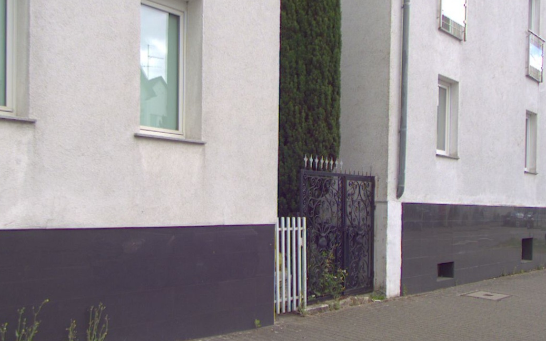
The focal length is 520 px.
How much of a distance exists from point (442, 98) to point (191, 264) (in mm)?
7082

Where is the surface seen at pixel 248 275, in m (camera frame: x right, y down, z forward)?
(-0.28, 1.13, 5.81)

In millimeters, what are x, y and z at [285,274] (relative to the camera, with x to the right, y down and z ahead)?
(153, 1260, 6569)

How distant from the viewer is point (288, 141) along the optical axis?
767 centimetres

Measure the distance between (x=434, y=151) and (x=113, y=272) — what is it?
666 cm

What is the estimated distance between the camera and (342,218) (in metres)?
7.81

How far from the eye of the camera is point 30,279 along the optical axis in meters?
3.94

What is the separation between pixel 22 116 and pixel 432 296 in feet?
22.5

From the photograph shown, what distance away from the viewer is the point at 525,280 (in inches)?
437

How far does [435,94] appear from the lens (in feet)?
31.5

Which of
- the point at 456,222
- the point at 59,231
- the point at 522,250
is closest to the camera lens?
the point at 59,231

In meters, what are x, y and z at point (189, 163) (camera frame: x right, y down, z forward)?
(-0.85, -0.07, 5.28)

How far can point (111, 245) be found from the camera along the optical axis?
4.52 m

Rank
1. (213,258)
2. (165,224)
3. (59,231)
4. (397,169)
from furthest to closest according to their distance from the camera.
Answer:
(397,169) → (213,258) → (165,224) → (59,231)

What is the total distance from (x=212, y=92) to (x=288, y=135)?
2.33 metres

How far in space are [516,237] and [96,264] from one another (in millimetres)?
10643

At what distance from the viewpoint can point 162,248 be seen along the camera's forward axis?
492 centimetres

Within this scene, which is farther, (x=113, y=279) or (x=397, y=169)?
(x=397, y=169)

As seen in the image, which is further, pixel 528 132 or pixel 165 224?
pixel 528 132

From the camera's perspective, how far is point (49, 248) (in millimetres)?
4078

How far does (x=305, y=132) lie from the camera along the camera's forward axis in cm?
764

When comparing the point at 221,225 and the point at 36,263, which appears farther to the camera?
the point at 221,225

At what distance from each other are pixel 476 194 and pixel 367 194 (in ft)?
10.9
